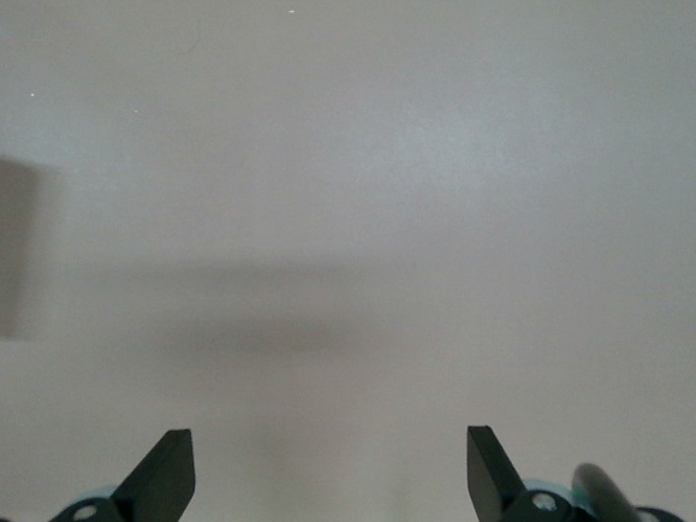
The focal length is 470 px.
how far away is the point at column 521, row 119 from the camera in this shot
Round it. Around 0.60 meters
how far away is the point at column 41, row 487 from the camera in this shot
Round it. Around 0.72 meters
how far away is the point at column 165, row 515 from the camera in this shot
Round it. Around 0.13 meters
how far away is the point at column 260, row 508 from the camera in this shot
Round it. Around 0.70 meters
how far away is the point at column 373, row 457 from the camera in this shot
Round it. Around 0.68 meters
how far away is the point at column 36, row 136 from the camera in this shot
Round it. Around 0.64 meters
